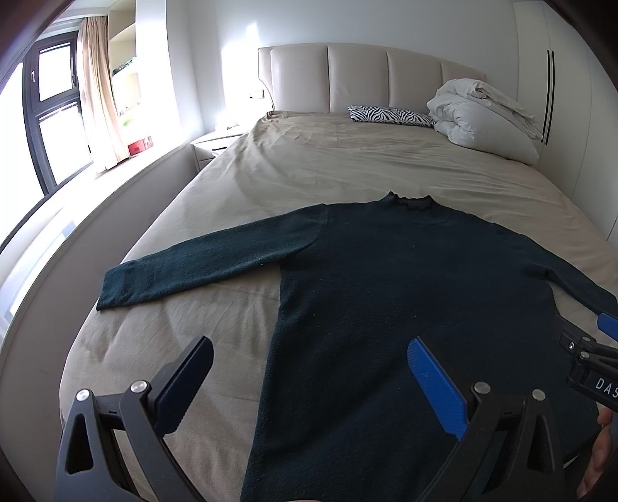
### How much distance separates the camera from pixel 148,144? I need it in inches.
57

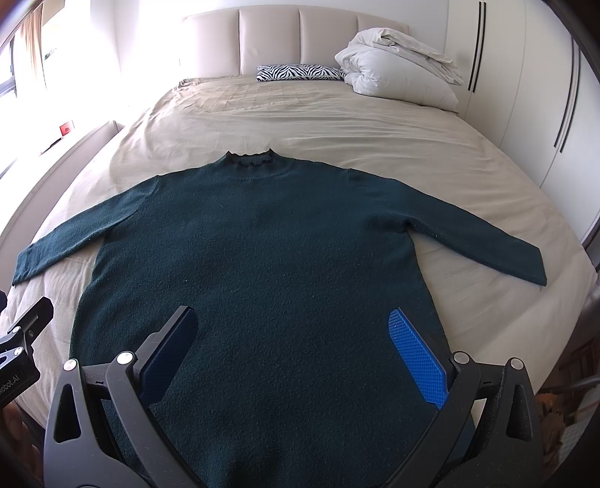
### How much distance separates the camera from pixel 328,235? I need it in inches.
13

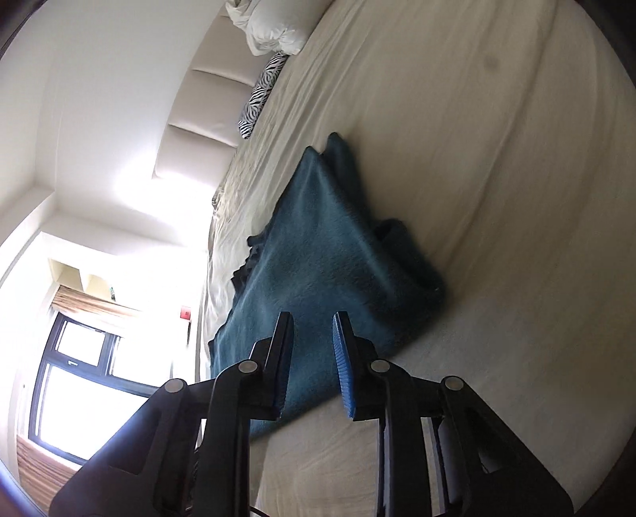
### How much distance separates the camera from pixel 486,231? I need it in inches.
4

